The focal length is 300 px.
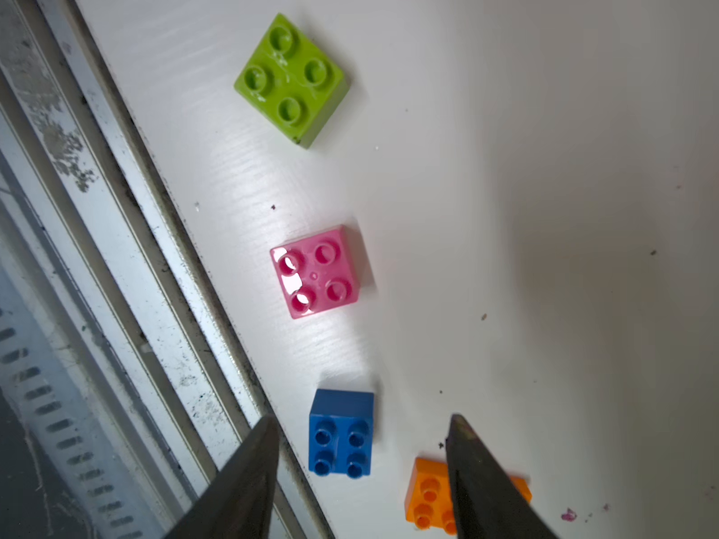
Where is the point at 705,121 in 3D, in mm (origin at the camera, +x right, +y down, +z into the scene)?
(161, -64, 140)

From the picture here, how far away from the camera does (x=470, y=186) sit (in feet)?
0.477

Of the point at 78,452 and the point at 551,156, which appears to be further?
the point at 78,452

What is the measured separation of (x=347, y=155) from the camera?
0.143 m

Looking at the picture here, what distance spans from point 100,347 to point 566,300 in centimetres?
24.7

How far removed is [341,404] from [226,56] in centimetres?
16.3

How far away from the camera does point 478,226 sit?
15.0 cm

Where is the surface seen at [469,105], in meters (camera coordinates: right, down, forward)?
(0.050, -0.070, 0.138)

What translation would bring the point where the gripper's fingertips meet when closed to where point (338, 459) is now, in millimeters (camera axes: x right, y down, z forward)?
(-11, 41, 60)

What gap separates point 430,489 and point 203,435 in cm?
13.0

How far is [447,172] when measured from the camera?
0.473 feet

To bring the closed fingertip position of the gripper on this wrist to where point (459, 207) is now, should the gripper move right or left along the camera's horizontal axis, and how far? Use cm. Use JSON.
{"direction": "right", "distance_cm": 4.8}

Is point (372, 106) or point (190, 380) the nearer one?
point (372, 106)

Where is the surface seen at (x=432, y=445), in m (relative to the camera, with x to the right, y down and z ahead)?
(0.042, 0.095, 0.178)

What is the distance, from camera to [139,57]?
13.3 cm

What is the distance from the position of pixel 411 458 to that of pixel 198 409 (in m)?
0.125

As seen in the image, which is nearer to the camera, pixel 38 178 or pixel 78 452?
pixel 38 178

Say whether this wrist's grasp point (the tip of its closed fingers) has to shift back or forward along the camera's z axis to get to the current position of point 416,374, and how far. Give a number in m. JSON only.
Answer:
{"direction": "forward", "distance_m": 0.072}

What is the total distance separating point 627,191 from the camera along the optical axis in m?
0.146

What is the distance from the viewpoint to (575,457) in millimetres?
180

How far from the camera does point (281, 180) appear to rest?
14.5 cm

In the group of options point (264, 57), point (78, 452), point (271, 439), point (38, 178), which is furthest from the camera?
point (78, 452)

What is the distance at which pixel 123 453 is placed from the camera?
17.4cm

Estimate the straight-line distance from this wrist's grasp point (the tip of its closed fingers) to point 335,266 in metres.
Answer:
0.065

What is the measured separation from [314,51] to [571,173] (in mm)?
128

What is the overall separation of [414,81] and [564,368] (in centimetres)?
15.9

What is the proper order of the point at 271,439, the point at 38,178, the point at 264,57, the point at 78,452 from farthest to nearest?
the point at 78,452 → the point at 38,178 → the point at 264,57 → the point at 271,439
